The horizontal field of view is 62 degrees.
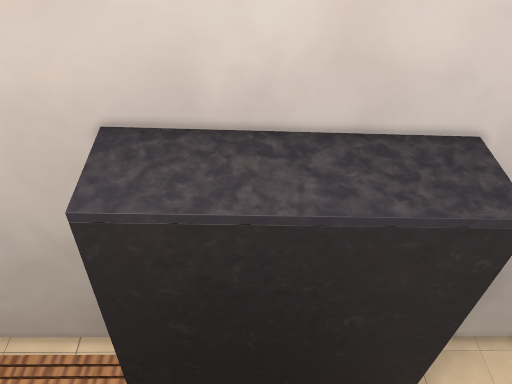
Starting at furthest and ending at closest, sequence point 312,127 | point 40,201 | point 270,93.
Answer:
point 40,201 → point 312,127 → point 270,93

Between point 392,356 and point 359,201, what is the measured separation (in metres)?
0.709

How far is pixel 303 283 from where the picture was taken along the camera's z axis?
43.85 inches

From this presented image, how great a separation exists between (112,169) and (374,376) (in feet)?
3.779

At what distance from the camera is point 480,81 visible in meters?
1.085

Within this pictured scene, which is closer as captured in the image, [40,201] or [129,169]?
[129,169]

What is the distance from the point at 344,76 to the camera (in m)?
1.064

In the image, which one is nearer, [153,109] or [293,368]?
[153,109]

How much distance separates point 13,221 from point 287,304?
91.7cm

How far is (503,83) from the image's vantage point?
1091mm

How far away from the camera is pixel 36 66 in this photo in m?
1.021

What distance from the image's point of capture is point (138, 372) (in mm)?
1438

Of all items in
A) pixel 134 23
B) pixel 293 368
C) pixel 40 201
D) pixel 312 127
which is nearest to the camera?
pixel 134 23

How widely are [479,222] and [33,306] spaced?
5.361 feet

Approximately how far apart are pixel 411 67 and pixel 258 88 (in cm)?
38.0

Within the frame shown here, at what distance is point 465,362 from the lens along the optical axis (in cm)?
190.7

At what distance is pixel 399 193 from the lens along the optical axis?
1011 mm

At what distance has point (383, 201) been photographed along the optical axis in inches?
38.91

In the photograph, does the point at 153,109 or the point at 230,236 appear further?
the point at 153,109

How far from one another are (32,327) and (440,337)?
1.611 meters

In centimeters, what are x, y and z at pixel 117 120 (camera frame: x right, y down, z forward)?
(-36.6, -18.9, 113.1)

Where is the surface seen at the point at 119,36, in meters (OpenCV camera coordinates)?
(-0.312, -0.355, 0.978)

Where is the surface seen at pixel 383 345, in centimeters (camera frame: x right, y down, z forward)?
(40.5, 48.8, 136.0)
